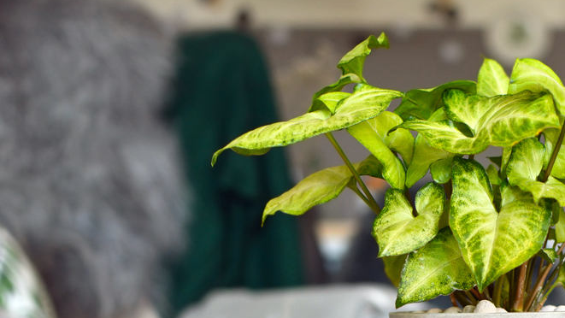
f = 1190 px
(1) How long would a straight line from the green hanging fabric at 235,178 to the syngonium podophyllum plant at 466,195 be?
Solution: 189.4 cm
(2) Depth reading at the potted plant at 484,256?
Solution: 73.5 cm
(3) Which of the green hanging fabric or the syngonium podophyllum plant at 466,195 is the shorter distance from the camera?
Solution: the syngonium podophyllum plant
